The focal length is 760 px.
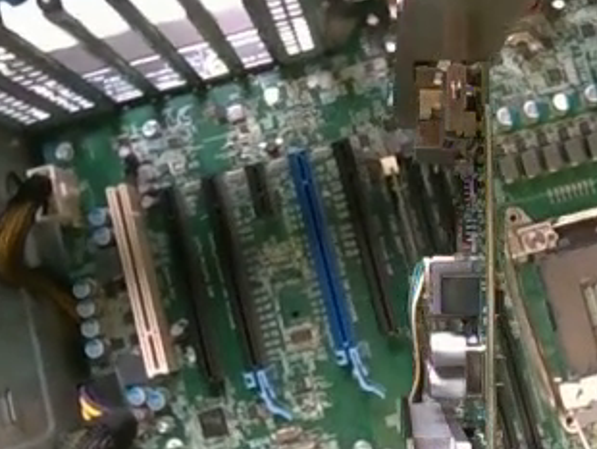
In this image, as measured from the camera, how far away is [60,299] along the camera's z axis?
1.159 feet

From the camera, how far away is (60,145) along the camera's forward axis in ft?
1.201

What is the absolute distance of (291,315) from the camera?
34.5cm

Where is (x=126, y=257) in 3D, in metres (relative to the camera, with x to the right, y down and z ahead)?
(-0.075, 0.014, 0.344)

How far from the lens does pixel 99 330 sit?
0.349 meters

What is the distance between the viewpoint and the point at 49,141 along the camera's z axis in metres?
0.368

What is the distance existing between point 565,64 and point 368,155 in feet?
0.330

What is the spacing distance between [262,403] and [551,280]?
14.0cm

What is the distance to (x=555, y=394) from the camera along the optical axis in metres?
0.323

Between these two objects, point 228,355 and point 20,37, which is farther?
point 228,355

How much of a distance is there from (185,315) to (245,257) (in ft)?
0.121

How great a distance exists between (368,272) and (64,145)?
15.5cm

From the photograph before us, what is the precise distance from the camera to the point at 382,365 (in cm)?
33.7

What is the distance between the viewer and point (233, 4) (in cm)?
28.1

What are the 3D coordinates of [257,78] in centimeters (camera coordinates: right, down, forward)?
(-1.9, -6.9, 35.9)

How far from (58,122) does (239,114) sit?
0.276ft

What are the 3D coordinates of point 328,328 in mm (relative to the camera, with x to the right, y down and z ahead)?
(14, 47, 342)

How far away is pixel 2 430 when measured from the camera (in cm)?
29.0

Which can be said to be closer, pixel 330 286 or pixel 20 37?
pixel 20 37

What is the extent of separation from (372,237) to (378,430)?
0.085 meters
